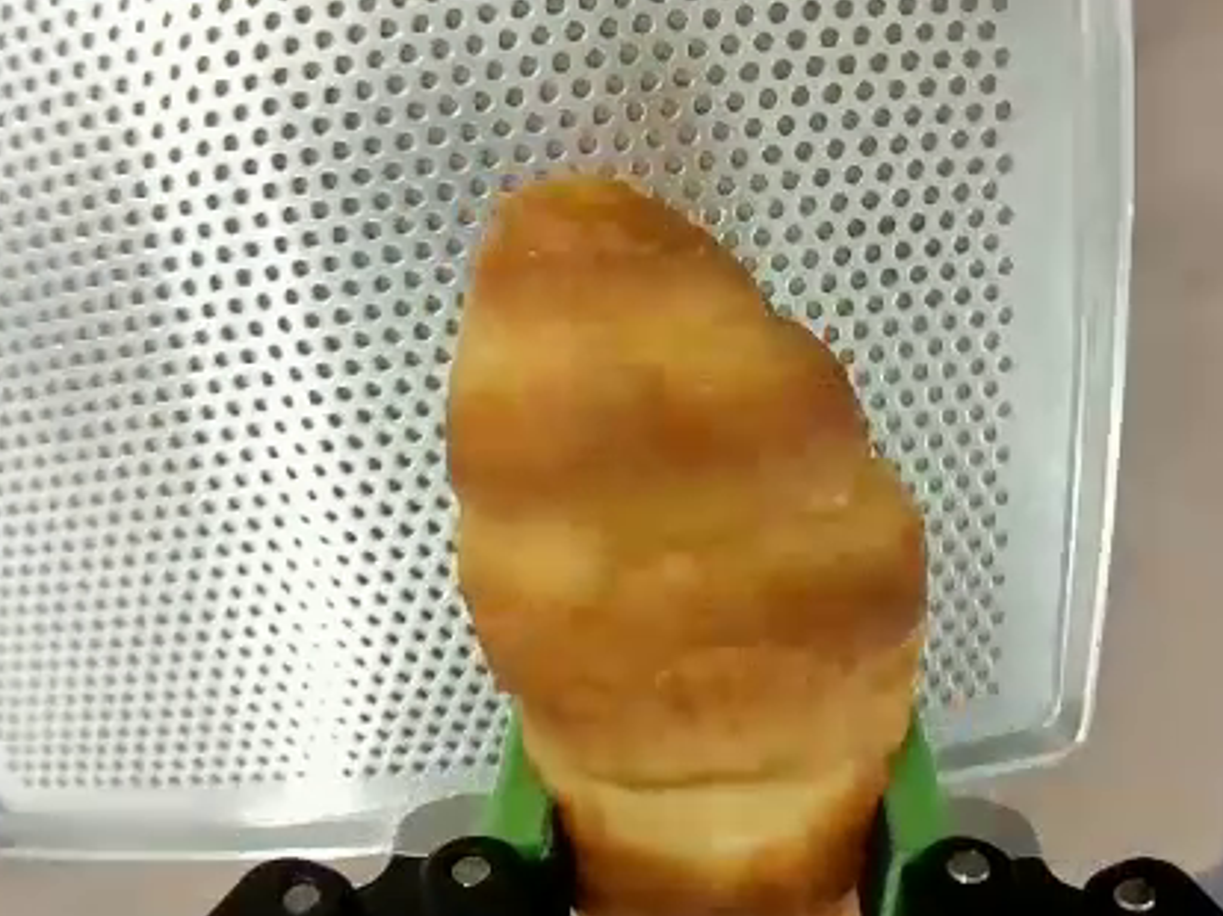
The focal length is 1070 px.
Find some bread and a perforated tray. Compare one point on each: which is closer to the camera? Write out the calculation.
Bread: pixel (689, 542), depth ≈ 10.4 cm
Perforated tray: pixel (152, 131), depth ≈ 23.9 cm
Comparison: 10.4 < 23.9
Closer: bread
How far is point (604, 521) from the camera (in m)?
0.103
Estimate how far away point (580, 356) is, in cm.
10.3
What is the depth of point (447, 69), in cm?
24.2
